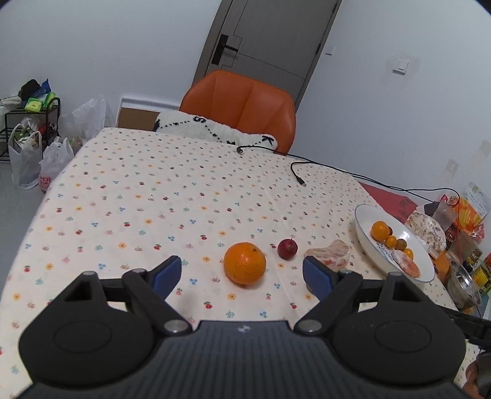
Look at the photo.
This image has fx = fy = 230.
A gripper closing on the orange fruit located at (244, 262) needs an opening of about 4.1 centimetres.
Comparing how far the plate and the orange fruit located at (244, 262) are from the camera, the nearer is the orange fruit.
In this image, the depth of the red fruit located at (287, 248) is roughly 26.8 centimetres.
